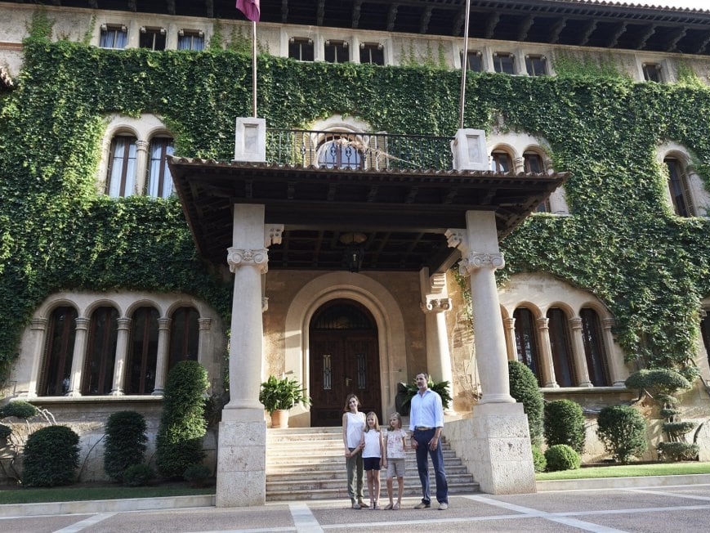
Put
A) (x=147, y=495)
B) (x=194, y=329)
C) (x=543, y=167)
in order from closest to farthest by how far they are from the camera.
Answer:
(x=147, y=495), (x=194, y=329), (x=543, y=167)

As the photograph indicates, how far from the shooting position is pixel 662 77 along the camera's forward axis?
20.3 meters

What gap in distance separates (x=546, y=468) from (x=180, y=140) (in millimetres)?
13723

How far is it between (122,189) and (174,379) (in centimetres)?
681

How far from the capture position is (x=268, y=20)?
1857 centimetres

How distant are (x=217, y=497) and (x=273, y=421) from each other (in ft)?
15.6

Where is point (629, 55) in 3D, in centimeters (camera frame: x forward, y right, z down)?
(2021, 1027, -788)

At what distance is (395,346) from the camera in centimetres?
1547

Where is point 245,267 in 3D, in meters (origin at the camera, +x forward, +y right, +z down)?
(10.48, -2.15, 0.02)

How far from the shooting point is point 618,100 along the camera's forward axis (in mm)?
19187

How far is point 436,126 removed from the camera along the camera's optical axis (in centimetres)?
1787

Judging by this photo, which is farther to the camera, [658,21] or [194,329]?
[658,21]

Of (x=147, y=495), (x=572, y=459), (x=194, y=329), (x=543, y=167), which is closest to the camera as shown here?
(x=147, y=495)

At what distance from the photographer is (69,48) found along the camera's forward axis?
16.8 m

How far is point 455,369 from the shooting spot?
1559cm

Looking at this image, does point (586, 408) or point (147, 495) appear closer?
point (147, 495)

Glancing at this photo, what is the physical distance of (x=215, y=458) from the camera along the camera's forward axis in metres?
13.5

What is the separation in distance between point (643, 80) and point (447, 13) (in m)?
7.73

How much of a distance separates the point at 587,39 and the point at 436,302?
12085 millimetres

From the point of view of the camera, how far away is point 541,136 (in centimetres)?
1851

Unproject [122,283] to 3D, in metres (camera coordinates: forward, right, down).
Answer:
(14.80, -6.44, 0.46)

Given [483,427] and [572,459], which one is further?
[572,459]

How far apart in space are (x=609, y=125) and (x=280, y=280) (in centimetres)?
1269
